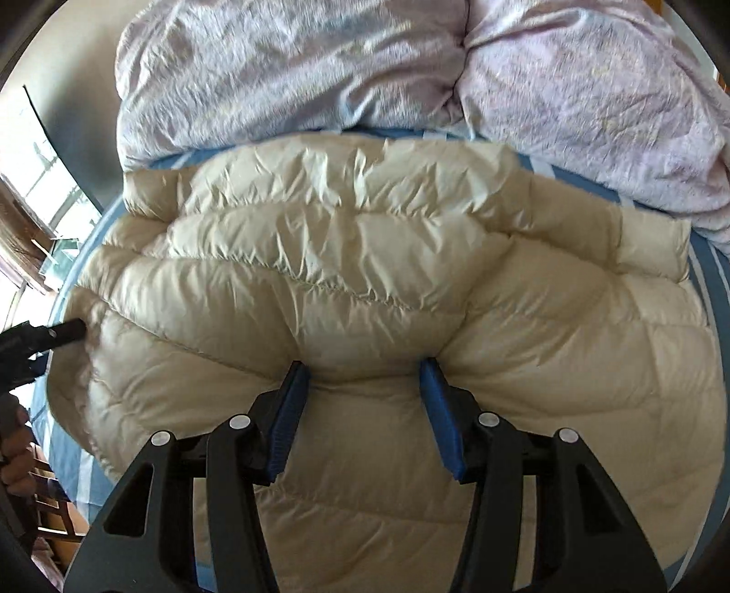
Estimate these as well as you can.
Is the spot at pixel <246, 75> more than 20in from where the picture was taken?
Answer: no
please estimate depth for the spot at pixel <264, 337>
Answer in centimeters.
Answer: around 12.4cm
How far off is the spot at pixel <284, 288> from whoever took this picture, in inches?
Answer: around 4.9in
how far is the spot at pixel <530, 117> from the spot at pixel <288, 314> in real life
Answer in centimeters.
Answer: around 26.6cm
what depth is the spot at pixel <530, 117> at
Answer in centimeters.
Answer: around 18.7cm
